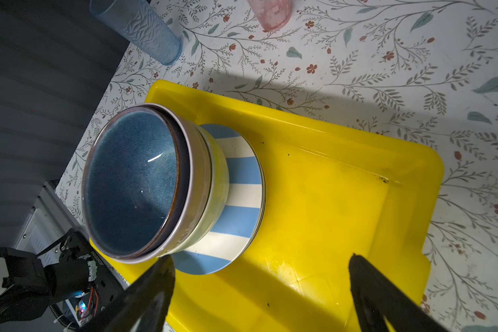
Q1. From the pink tumbler seen at (270, 2), is the gripper toward the left or right edge of the image?
(A) right
(B) left
A1. B

Q2. For the gripper to move toward the blue tumbler seen at (120, 8), is the correct image-space direction up or down?
(A) down
(B) up
A2. B

Q3. What displacement of the blue bowl seen at (137, 166), in camera-frame left/right, up/down and forward/back, would make it coincide with the pink tumbler seen at (270, 2)?
(A) left: 17.6 cm, up: 23.7 cm and forward: 4.8 cm
(B) left: 17.6 cm, down: 23.7 cm and forward: 4.8 cm
(C) right: 17.6 cm, down: 23.7 cm and forward: 4.8 cm
(D) right: 17.6 cm, up: 23.7 cm and forward: 4.8 cm
A3. D

Q4. Is the tool center point of the end effector to the left of the striped plate seen at (230, 236)?
(A) Yes
(B) No
A4. B

Q5. The blue tumbler seen at (120, 8) is the target. Which way does the striped plate seen at (230, 236) have to move in the image to reach it, right or left?
(A) left
(B) right
A5. A

